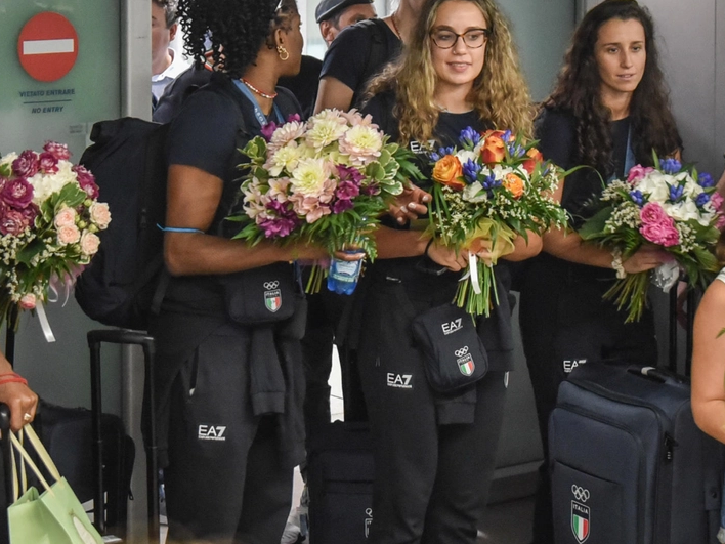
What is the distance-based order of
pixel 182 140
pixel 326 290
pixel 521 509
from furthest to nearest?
pixel 521 509, pixel 326 290, pixel 182 140

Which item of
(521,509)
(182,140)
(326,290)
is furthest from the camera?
(521,509)

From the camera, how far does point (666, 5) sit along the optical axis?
614cm

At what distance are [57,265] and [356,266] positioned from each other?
76cm

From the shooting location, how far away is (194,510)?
14.9 feet

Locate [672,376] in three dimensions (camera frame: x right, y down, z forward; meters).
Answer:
(0.90, 0.30, 4.87)

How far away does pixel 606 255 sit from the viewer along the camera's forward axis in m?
5.00

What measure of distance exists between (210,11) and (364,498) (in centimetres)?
153

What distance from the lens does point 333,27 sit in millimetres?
6977

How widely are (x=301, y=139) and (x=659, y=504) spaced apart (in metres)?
1.43

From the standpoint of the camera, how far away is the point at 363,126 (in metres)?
4.33

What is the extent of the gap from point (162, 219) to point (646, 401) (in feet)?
4.68

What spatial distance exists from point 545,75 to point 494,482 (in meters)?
1.65

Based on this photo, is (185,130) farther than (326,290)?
No

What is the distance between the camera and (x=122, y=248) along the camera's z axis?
15.2 feet

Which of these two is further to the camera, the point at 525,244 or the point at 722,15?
the point at 722,15

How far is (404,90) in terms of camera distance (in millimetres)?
4745

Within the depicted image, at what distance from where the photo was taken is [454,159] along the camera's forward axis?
4453 millimetres

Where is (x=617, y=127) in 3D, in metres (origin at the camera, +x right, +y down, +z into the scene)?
(0.80, -0.45, 5.24)

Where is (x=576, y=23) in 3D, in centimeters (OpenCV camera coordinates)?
(87, -101, 686)

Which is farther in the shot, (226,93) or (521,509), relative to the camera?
(521,509)

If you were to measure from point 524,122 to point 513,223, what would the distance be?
0.41 metres

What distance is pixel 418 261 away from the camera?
461 cm
